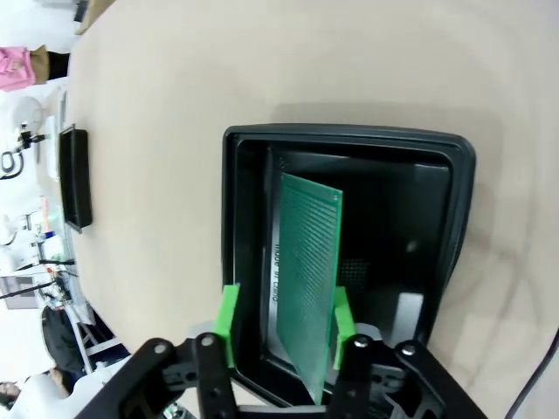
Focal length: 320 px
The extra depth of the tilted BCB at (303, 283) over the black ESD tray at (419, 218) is 24 millimetres.
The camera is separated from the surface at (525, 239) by 112 millimetres.
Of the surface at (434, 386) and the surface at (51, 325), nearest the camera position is the surface at (434, 386).
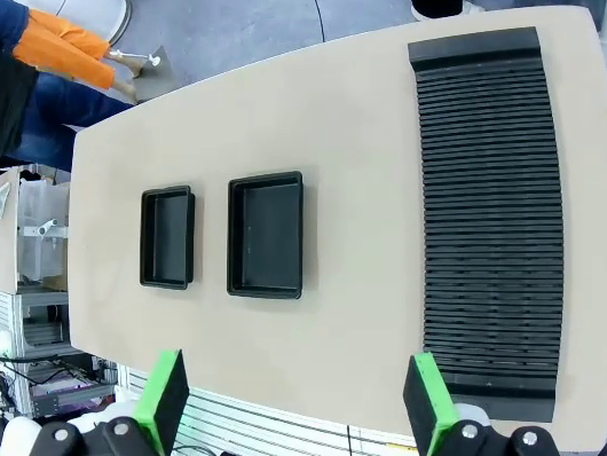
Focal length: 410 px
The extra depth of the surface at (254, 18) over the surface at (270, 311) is 1207 millimetres.
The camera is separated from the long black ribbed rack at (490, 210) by 469 millimetres.
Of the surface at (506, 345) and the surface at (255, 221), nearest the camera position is the surface at (506, 345).
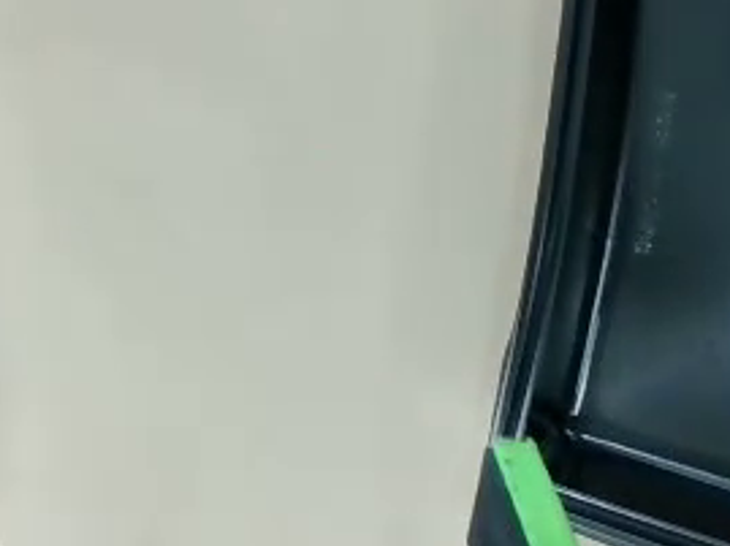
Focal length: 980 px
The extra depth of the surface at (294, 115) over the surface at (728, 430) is 66 millimetres.
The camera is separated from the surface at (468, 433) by 302 millimetres.
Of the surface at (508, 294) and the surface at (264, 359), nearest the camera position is the surface at (508, 294).
